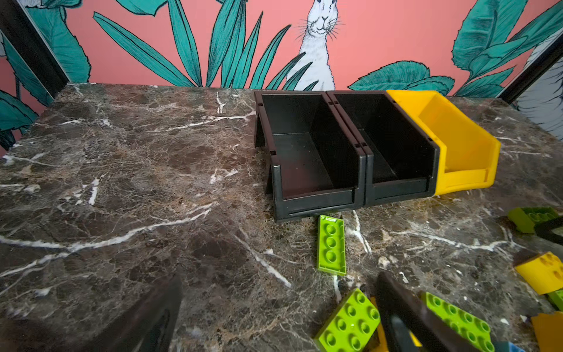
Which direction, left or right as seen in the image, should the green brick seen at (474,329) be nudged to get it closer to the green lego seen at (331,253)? left
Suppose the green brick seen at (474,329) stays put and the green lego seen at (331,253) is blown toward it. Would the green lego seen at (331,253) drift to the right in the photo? yes
